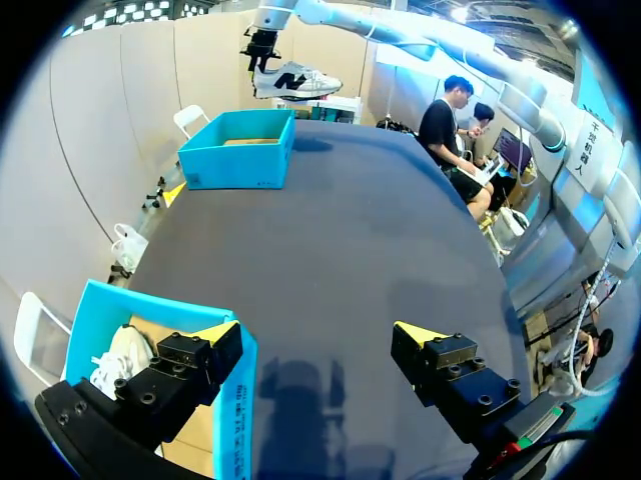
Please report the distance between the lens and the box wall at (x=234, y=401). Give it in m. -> Roughly 0.179 m.
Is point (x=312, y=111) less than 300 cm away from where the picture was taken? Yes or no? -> Yes
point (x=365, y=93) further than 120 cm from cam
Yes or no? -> Yes
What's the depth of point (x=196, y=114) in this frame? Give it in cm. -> About 144.3 cm.
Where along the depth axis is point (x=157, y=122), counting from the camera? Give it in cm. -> 141.9 cm from the camera.
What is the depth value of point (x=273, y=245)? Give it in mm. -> Roughly 449 mm.
